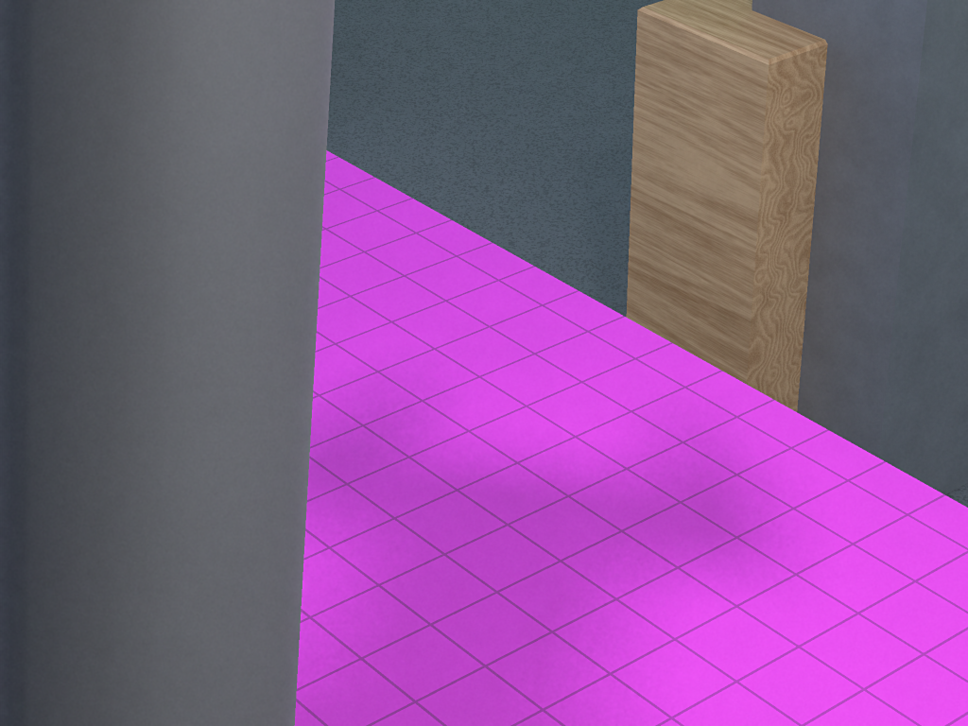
The scene depth at the spot at [822, 164] is 243.9 centimetres.
The scene depth at the spot at [341, 22] is 395.9 centimetres.
The scene depth at the spot at [7, 87] is 39.1 centimetres.
The scene depth at the spot at [815, 249] is 249.2 centimetres.
The scene depth at the spot at [696, 589] is 92.3 centimetres.
The scene depth at the spot at [329, 302] is 113.6 centimetres.
Measured from the camera, the spot at [550, 538] is 95.5 centimetres away.
The Euclidean distance from the spot at [822, 164] to the spot at [7, 87] measures 210.5 centimetres.
